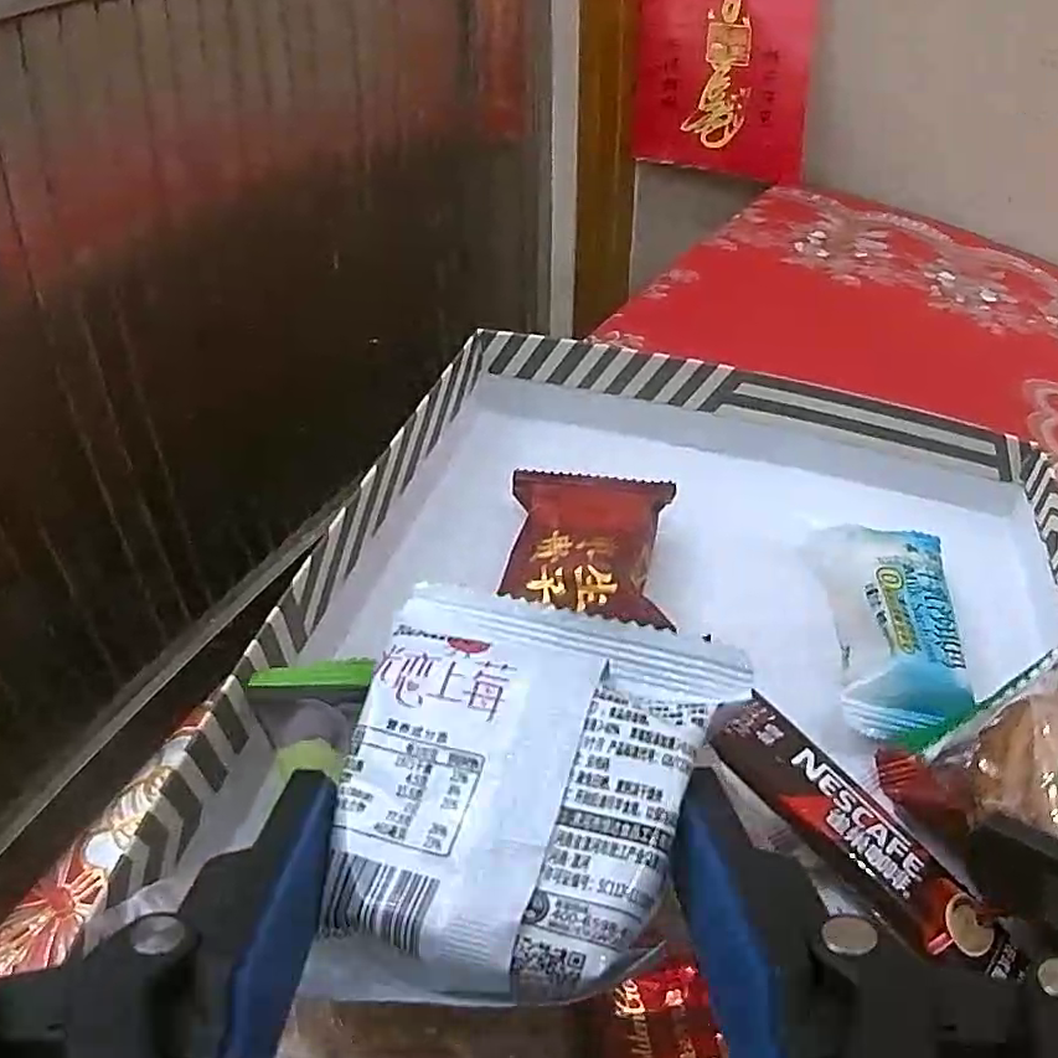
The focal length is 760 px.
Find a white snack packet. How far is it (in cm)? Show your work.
Pixel: (526, 746)
Edge pixels: (341, 782), (671, 850)
Size in the image = √((671 − 341)² + (850 − 782)²) = 337 px
Actual size ≈ 5.1 cm
Depth = focal length × actual size / size in the image = 760 × 5.1 / 337 = 11.5 cm
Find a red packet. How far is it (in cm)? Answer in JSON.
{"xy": [727, 1], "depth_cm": 53.4}
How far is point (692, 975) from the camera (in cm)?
13.9
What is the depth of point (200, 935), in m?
0.076
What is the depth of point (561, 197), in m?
0.674
